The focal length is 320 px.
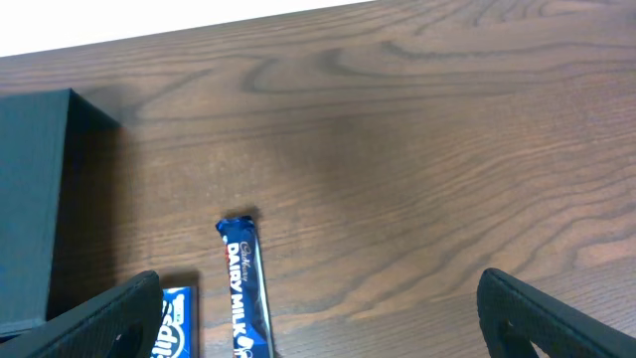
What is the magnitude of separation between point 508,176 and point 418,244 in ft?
0.400

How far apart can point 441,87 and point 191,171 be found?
289 mm

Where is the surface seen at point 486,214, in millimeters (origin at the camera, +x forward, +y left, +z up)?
(318, -170, -37)

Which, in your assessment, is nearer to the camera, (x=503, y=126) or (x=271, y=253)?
(x=271, y=253)

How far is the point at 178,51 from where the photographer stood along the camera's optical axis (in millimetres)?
375

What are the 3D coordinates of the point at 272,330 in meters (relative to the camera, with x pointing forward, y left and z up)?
(0.282, 0.037, -0.135)

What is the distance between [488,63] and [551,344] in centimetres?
38.7

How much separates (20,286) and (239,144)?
20.2 centimetres

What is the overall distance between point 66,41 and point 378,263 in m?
0.431

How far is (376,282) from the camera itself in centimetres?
29.6

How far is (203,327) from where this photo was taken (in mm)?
282

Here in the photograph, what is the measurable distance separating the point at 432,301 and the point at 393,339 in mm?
49

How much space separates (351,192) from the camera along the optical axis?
323 mm

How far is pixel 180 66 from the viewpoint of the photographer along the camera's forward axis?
0.368 m

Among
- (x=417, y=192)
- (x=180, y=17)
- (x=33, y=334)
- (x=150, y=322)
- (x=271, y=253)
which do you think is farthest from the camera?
(x=180, y=17)

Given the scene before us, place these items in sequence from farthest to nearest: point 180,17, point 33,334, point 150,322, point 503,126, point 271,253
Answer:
point 180,17, point 503,126, point 271,253, point 150,322, point 33,334

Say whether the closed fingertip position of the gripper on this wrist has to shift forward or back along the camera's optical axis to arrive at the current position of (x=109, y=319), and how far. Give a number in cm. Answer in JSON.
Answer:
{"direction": "back", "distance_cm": 2.0}

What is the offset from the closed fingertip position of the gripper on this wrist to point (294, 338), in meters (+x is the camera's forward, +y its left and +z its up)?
(0.186, 0.018, -0.106)

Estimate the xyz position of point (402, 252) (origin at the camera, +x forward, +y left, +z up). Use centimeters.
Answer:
(30.5, -8.3, -7.1)

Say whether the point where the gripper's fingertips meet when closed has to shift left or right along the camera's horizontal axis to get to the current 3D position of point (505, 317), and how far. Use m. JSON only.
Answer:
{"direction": "right", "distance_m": 0.048}

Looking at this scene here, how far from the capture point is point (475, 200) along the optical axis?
0.323m

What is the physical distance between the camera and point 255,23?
0.390m

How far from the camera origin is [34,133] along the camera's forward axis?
0.250 metres

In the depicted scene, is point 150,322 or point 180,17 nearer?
point 150,322

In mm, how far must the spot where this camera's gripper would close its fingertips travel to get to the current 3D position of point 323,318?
212

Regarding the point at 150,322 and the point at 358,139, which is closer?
the point at 150,322

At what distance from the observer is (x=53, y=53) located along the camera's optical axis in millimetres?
371
